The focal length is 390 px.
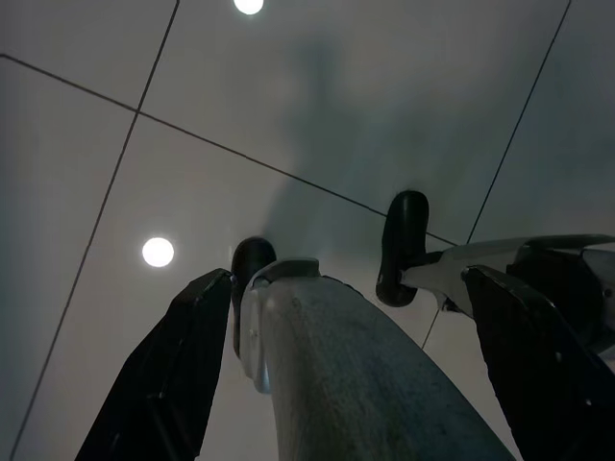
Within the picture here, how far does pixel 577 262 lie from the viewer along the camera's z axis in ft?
0.95

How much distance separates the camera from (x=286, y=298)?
0.20 meters

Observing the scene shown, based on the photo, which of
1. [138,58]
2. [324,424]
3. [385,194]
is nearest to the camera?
[324,424]

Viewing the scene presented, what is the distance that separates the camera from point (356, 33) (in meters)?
0.56

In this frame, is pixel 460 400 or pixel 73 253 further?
pixel 73 253

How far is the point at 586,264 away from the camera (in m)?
0.29

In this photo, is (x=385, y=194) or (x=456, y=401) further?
(x=385, y=194)

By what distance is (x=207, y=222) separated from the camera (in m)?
0.57

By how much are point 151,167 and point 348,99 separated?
0.980 ft

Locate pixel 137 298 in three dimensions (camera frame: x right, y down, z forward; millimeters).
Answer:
(-250, 99, 564)

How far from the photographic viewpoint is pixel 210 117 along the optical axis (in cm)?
54.2

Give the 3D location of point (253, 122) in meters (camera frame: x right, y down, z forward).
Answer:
(-0.082, -0.152, 0.554)

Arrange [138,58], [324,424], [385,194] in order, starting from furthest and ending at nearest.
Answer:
[385,194], [138,58], [324,424]

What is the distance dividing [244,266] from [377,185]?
0.24 metres

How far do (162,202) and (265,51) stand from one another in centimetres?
25.4

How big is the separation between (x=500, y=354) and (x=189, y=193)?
517 mm

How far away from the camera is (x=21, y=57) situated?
484 mm

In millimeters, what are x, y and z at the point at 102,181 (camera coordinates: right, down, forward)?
(-283, -66, 528)

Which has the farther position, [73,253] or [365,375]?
[73,253]

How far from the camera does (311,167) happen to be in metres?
0.59

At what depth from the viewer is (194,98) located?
533 millimetres

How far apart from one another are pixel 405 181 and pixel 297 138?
0.613 ft

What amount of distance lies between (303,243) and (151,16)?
0.37 meters
